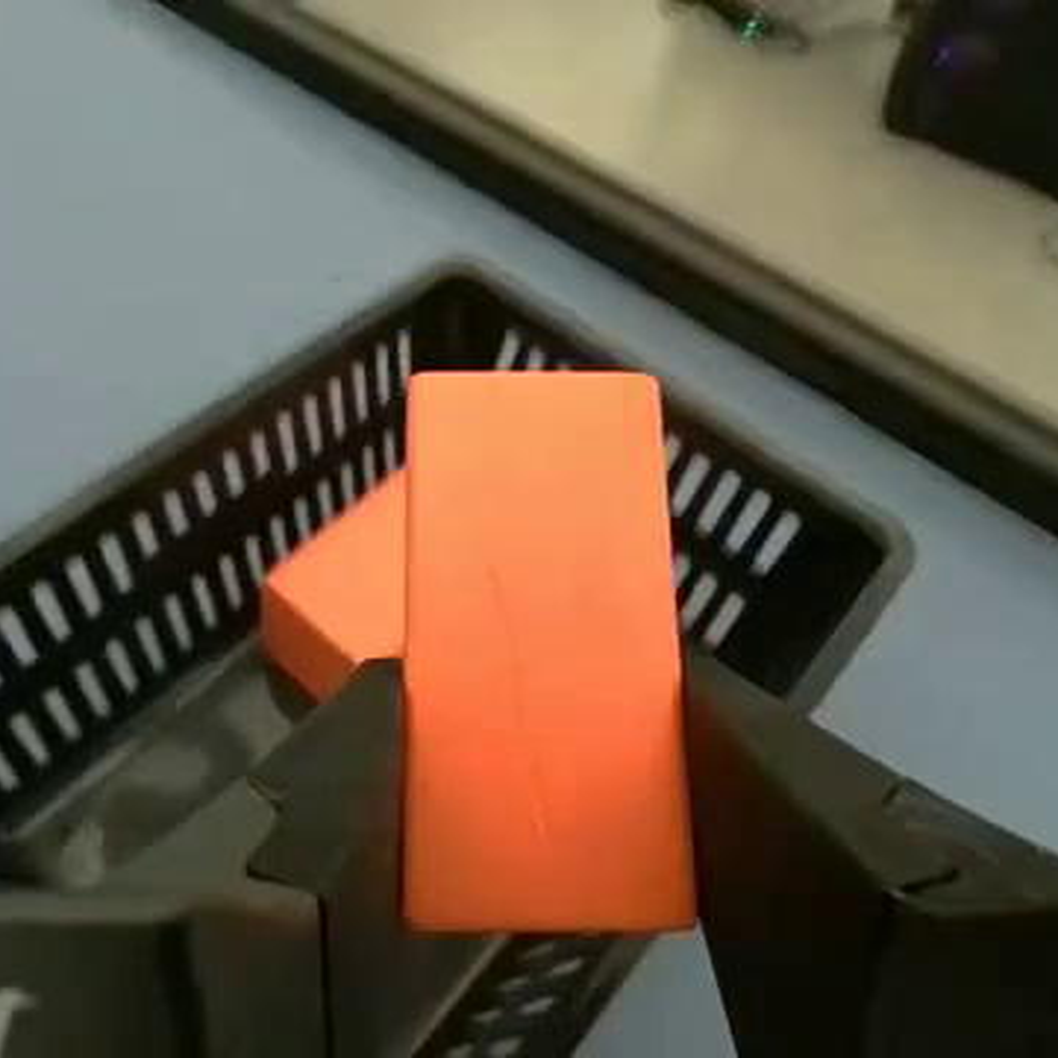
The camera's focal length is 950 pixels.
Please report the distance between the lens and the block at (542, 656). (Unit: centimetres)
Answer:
10.0 cm
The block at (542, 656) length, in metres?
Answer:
0.061 m
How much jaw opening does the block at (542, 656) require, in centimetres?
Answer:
2.9 cm
